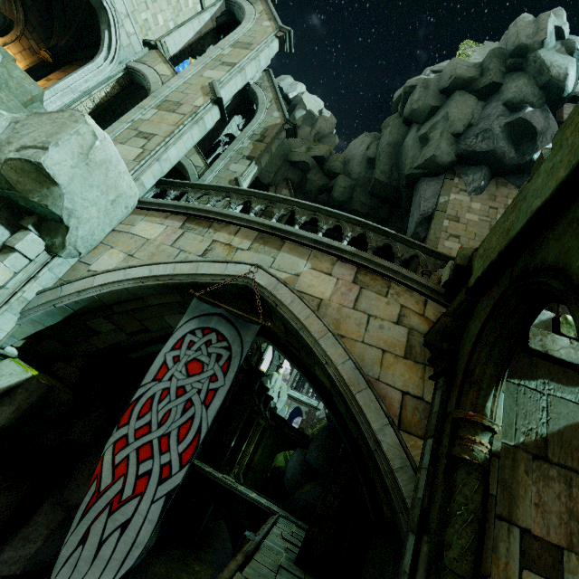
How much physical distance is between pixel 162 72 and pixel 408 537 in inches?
639

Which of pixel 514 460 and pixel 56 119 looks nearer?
pixel 514 460

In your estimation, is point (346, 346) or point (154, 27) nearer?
point (346, 346)

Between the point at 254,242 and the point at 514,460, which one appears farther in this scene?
the point at 254,242

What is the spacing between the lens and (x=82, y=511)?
4.73 m

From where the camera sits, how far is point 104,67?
11945mm

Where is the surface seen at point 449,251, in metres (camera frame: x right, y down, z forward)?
(6.74, -1.58, 12.21)

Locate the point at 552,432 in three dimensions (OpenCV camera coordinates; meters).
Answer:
(3.66, 1.99, 4.03)

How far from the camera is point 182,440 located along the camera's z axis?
16.8 ft

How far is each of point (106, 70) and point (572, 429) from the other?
58.7 ft

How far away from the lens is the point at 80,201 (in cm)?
667

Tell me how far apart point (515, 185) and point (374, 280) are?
12556mm

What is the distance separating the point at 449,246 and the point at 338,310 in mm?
8705

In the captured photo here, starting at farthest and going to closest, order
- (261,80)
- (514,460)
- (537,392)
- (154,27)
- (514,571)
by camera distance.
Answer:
1. (261,80)
2. (154,27)
3. (537,392)
4. (514,460)
5. (514,571)

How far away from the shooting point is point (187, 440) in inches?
202

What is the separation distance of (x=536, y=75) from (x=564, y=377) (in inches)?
668

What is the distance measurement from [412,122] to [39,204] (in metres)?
20.9

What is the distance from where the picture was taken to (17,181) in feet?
19.8

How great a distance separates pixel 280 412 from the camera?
1949 inches

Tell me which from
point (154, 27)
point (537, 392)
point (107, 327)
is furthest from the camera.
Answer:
point (154, 27)

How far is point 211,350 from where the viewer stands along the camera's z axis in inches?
227

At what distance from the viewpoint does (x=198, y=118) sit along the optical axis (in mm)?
9930

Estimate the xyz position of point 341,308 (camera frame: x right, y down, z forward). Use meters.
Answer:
(1.13, 0.42, 6.26)
